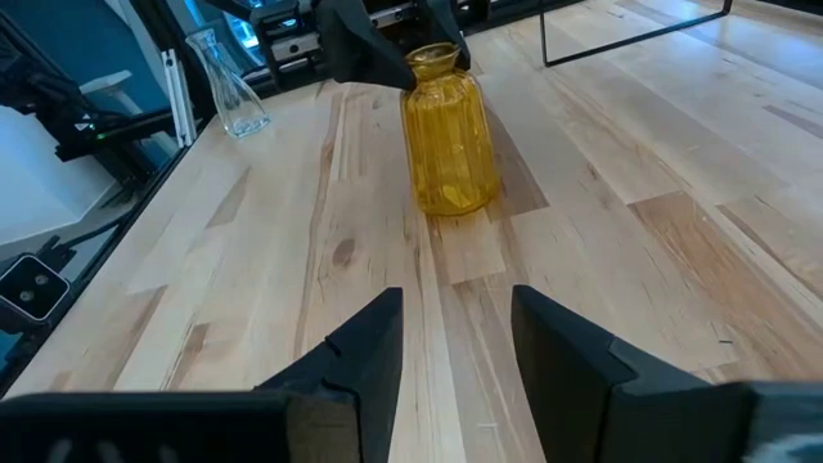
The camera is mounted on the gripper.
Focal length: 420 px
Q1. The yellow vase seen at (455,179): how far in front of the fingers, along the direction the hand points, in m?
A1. 0.186 m or so.

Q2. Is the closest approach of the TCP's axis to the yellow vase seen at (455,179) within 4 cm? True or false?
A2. True.

